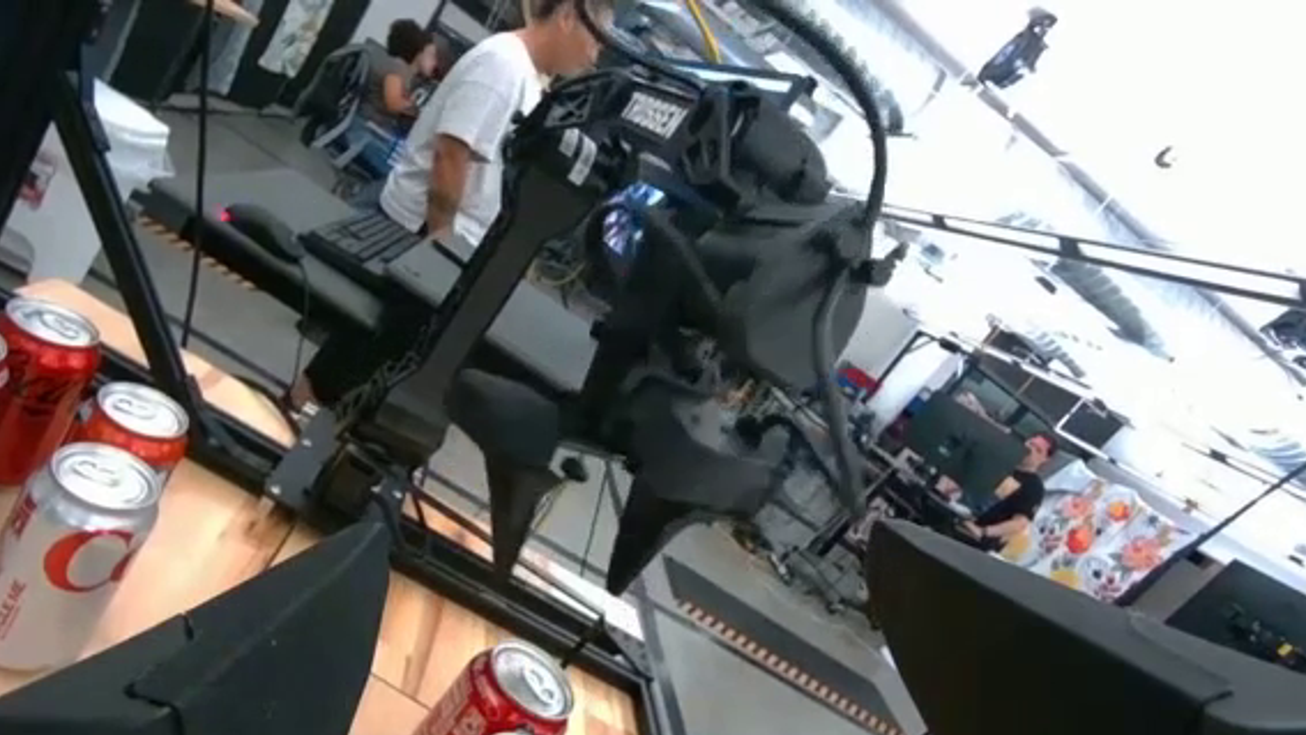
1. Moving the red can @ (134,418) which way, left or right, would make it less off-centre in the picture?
right
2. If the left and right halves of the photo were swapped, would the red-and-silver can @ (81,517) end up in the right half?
yes
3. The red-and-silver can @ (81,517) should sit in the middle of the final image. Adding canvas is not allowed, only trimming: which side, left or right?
right
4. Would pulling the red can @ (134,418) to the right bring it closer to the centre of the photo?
yes
